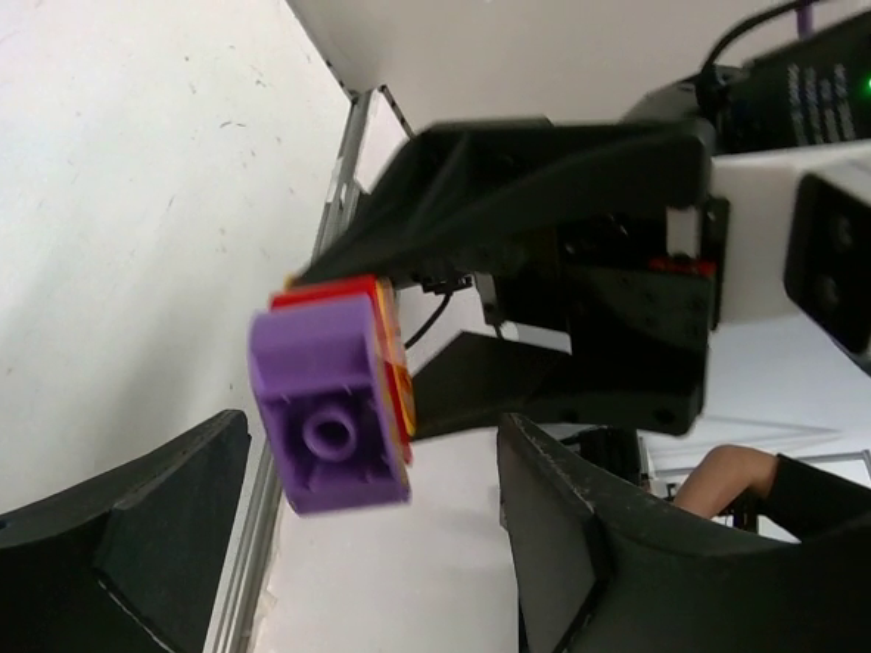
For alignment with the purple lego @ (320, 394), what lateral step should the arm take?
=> left by 13 mm
